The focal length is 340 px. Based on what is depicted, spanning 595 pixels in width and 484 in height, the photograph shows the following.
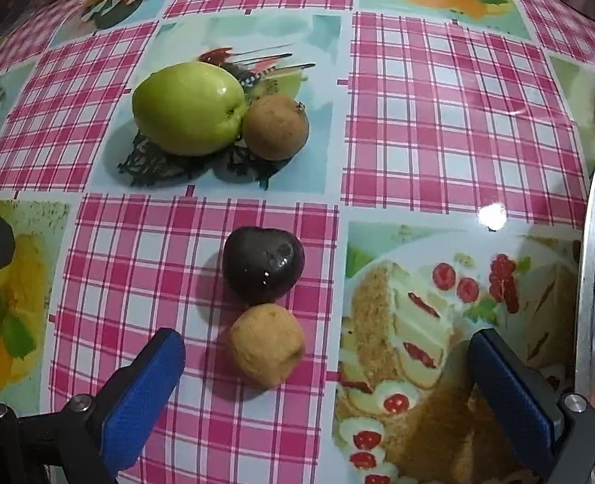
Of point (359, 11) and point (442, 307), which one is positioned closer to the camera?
point (442, 307)

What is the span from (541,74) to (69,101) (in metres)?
0.286

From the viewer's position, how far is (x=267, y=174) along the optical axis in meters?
0.133

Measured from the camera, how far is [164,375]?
0.311 feet

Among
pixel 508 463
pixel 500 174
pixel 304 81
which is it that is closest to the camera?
pixel 508 463

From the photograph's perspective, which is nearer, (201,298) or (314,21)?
(201,298)

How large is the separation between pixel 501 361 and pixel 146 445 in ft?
0.426

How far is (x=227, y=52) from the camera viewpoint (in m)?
0.157

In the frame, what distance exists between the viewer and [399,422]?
10.1cm

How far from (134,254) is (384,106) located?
125 mm

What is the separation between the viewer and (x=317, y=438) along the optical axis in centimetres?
10.3

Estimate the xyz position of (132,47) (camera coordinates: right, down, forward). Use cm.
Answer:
(-10.7, -12.1, 16.8)

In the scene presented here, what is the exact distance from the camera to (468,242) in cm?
11.7

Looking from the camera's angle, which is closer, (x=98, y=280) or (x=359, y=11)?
(x=98, y=280)

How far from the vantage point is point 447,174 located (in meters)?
0.126

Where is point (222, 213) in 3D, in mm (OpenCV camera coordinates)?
(-29, -11, 130)

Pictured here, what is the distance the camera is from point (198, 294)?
0.122 m

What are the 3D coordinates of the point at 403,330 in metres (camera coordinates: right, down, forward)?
(0.037, 0.031, 0.111)

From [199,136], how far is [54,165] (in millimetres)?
106

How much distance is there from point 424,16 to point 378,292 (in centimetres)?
16.1

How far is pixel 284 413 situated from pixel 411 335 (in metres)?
0.052

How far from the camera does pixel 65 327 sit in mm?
122

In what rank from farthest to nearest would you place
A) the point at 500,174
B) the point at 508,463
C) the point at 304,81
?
1. the point at 304,81
2. the point at 500,174
3. the point at 508,463
